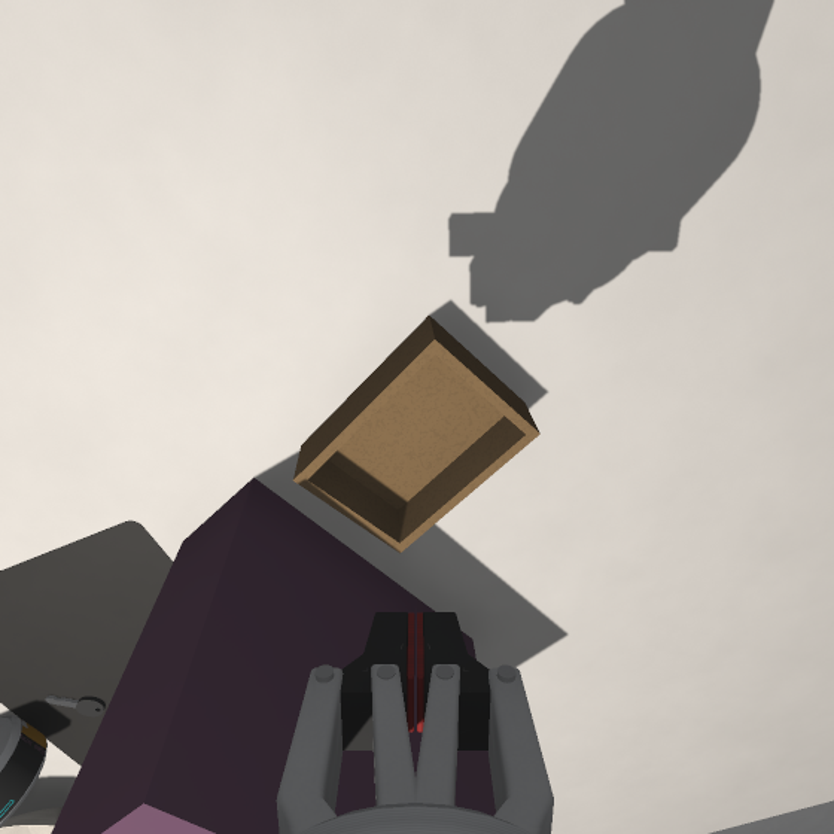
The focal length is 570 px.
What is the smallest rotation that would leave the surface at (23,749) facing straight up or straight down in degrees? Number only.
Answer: 79
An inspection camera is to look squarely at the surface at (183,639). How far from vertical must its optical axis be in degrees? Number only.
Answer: 90
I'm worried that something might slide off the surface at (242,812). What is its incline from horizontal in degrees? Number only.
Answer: 90
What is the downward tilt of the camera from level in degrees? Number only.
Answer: 61
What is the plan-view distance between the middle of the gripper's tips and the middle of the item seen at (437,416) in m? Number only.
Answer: 0.03
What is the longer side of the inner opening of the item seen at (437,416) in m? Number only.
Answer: 0.10
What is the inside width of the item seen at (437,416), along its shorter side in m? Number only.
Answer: 0.07
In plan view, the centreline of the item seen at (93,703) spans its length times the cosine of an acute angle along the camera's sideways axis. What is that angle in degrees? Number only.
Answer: 23
